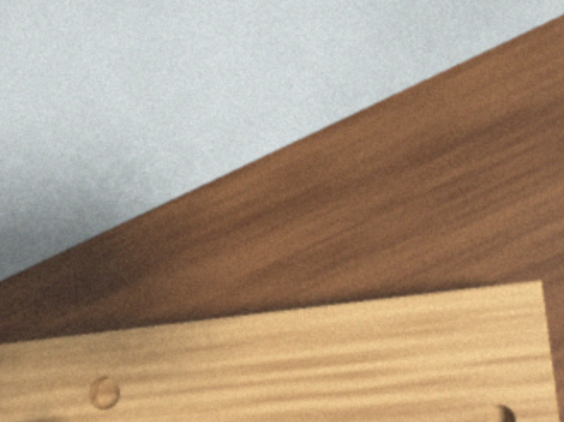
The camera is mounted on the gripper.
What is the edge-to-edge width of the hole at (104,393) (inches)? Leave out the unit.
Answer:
0.2
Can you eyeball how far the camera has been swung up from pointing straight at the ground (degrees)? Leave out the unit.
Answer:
18
